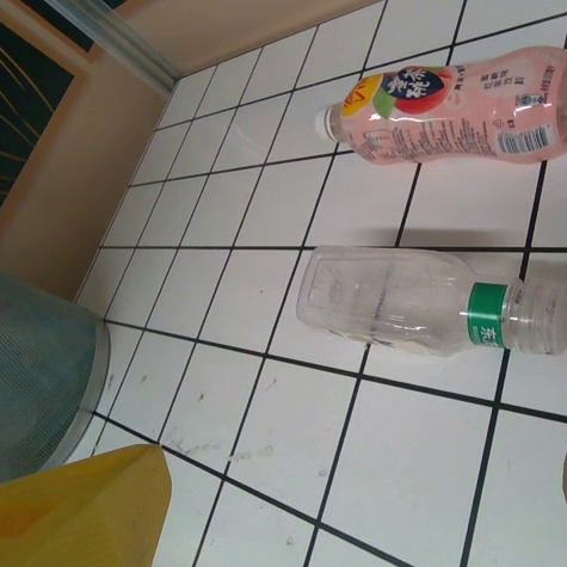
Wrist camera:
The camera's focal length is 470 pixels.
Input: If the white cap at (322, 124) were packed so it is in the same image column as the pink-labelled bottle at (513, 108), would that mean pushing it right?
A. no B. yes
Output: B.
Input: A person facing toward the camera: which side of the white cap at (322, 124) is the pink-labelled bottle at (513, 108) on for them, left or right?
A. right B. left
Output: B.
